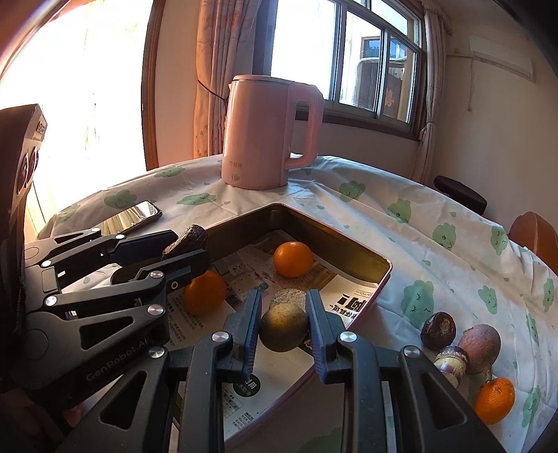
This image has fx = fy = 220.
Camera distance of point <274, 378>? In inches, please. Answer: It's roughly 5.0 inches from the lens.
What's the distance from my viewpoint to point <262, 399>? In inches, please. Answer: Looks like 4.4 inches.
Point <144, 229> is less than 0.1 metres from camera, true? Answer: no
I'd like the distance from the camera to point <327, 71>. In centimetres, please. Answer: 108.5 centimetres.
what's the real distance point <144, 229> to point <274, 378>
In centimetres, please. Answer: Roughly 25.8 centimetres.
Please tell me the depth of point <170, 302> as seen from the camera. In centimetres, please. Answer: That's 17.1 centimetres.
